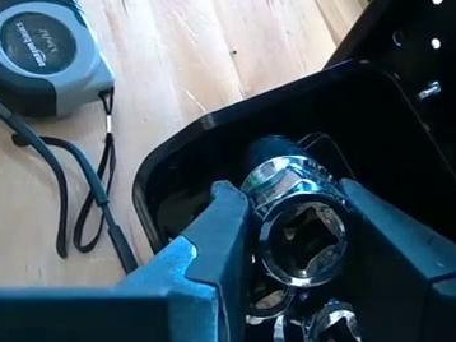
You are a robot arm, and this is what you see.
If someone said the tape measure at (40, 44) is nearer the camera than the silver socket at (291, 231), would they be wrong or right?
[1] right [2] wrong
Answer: 2
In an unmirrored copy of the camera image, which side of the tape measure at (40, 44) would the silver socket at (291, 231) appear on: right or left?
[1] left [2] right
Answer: 2
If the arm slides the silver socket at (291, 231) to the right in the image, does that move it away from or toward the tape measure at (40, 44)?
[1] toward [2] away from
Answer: 2
